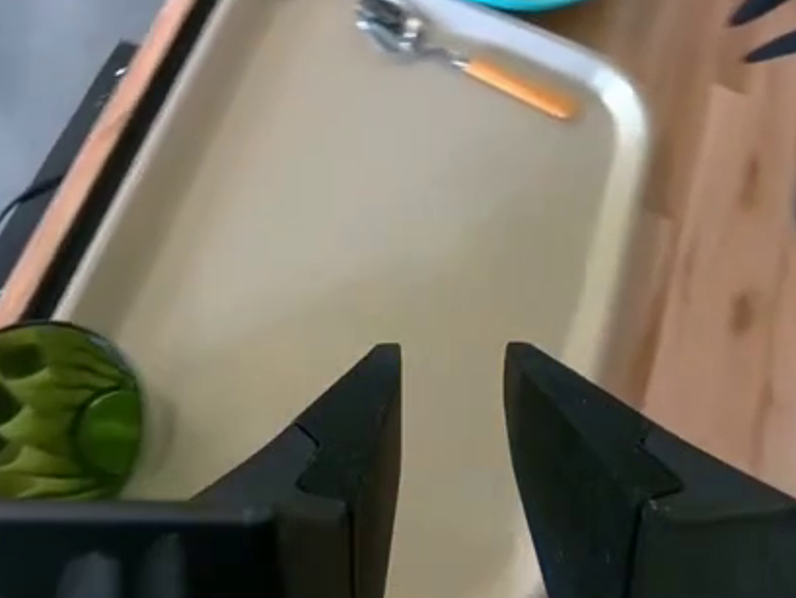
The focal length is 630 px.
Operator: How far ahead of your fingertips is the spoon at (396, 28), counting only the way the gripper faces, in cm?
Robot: 43.4cm
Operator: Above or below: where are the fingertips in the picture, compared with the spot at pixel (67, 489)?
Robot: above
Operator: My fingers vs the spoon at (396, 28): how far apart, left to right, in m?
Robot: 0.018m to the left
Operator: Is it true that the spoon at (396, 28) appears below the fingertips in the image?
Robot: no
